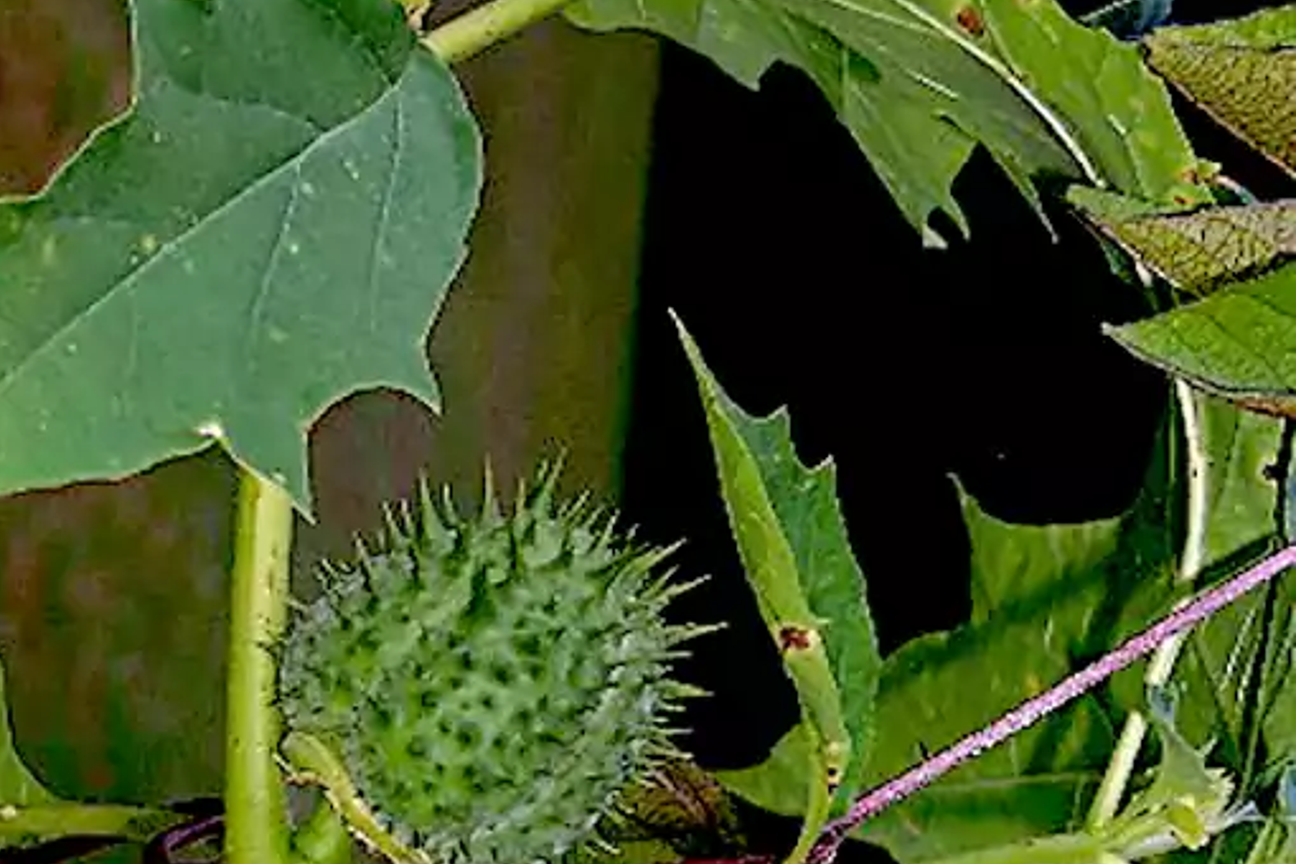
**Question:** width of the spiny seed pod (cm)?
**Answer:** approx. 3.6 cm

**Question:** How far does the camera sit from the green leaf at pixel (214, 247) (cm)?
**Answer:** approx. 30.6 cm

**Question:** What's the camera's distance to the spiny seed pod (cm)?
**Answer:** approx. 33.9 cm

